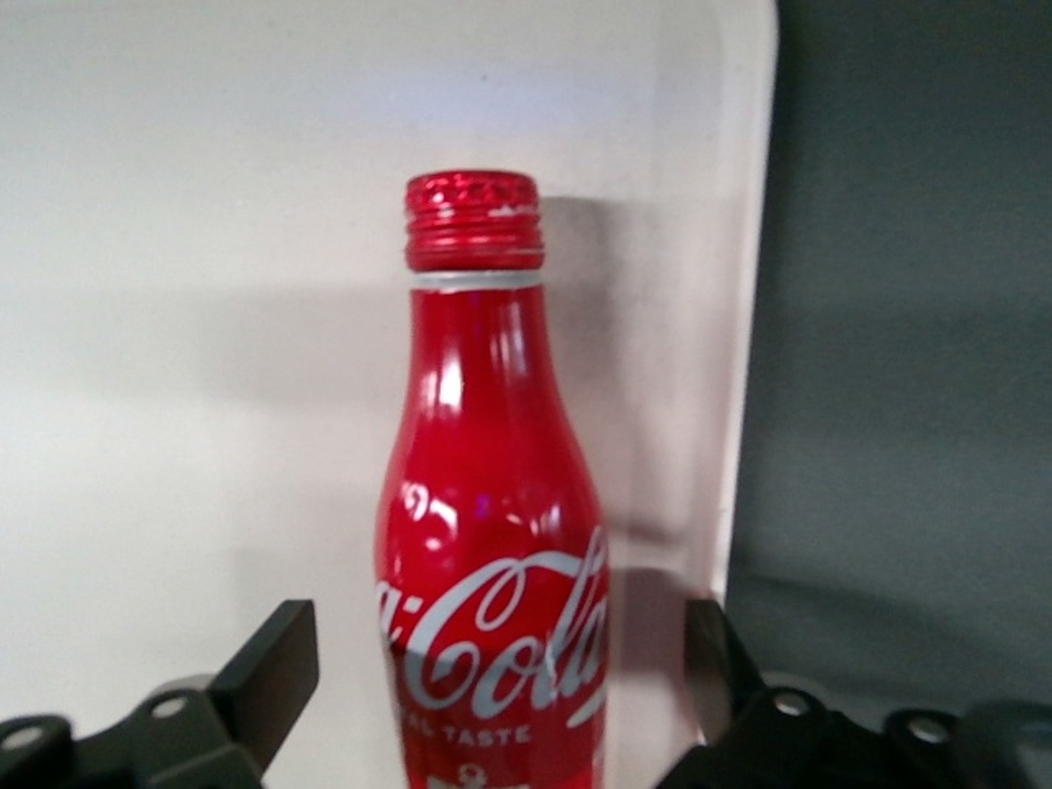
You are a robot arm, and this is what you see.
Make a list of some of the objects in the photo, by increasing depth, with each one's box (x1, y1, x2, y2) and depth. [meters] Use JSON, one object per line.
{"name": "red coca-cola bottle", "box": [375, 171, 608, 789], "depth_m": 0.129}
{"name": "white plastic tray", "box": [0, 0, 774, 789], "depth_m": 0.194}

